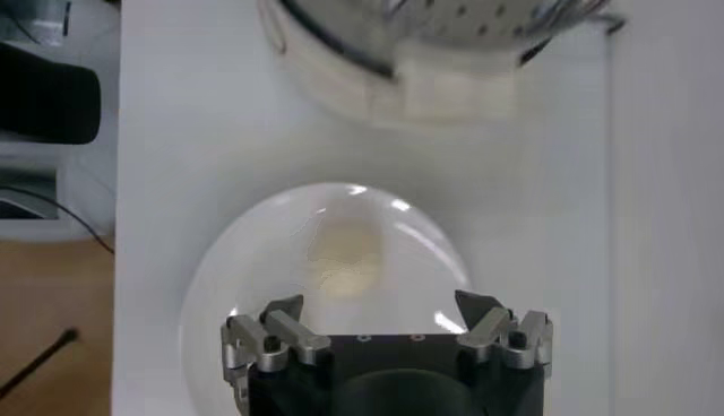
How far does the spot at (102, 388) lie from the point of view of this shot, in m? around 1.019 metres
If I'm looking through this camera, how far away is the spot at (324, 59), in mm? around 303 millimetres
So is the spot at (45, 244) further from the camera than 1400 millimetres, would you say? no
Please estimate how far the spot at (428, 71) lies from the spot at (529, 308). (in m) around 0.355 metres
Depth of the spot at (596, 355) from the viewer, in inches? around 19.1 inches
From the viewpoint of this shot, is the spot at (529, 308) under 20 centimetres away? no
